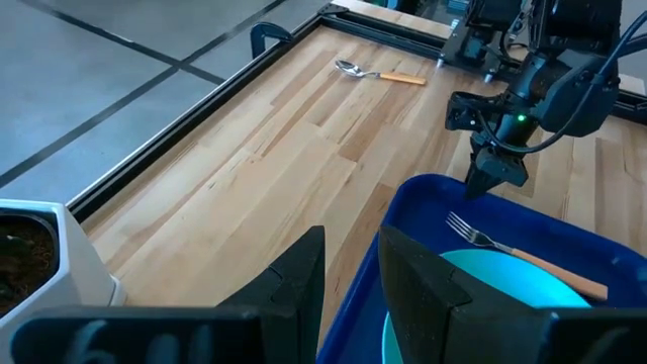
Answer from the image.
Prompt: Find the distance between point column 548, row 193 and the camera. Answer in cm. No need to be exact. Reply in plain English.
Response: From the lens, point column 548, row 193 is about 52 centimetres away.

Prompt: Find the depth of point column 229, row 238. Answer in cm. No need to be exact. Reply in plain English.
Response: The distance between the lens and point column 229, row 238 is 44 centimetres.

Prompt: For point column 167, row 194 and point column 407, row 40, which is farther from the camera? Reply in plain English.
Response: Depth comparison of point column 167, row 194 and point column 407, row 40: the farther is point column 407, row 40.

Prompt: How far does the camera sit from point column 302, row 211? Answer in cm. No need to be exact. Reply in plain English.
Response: The depth at point column 302, row 211 is 47 centimetres.

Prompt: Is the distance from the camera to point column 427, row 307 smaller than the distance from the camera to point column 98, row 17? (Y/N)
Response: Y

